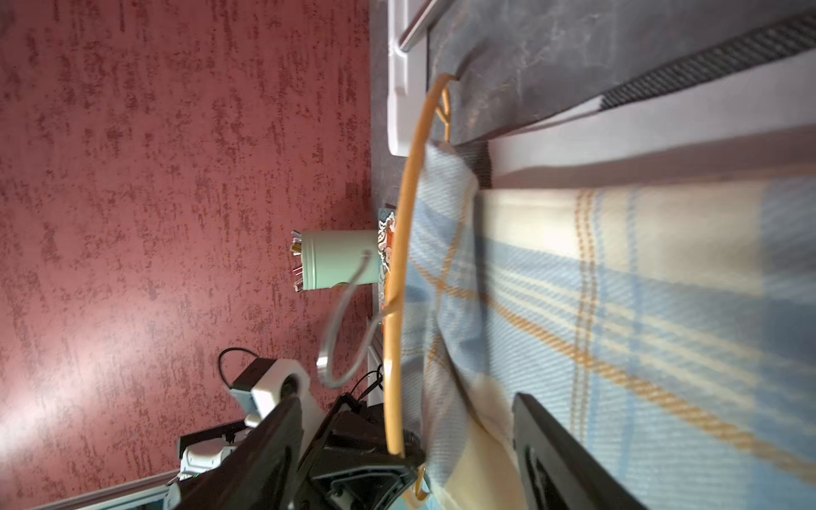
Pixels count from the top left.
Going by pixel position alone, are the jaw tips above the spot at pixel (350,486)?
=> Yes.
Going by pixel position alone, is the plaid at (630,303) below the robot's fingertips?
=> No.
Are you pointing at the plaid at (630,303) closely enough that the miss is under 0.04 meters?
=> no
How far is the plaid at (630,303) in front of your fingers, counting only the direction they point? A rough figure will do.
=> About 4 centimeters.
